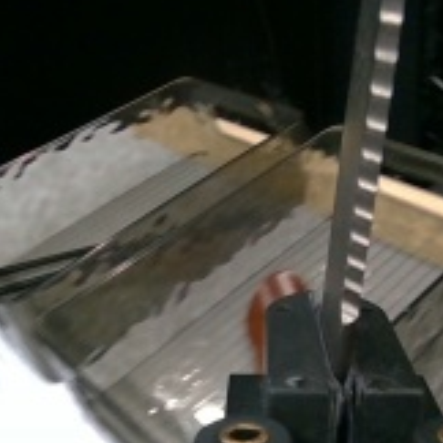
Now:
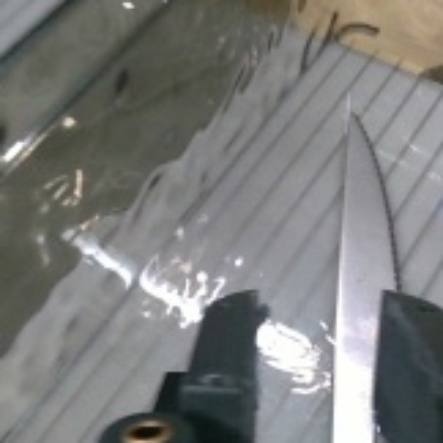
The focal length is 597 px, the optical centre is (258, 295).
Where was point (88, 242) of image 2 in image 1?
hidden
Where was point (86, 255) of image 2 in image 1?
hidden
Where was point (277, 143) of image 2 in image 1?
out of view
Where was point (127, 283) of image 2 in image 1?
hidden
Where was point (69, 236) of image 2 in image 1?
hidden
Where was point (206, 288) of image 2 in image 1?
out of view
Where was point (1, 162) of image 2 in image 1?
hidden
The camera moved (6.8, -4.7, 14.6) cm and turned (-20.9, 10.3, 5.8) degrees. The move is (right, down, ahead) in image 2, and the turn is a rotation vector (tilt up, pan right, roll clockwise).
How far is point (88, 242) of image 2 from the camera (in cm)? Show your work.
Same point in image 1: hidden, so can't triangulate
Estimated depth ~ 17.0 cm
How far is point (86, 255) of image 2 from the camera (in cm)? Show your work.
Same point in image 1: hidden, so can't triangulate
Estimated depth ~ 17.2 cm
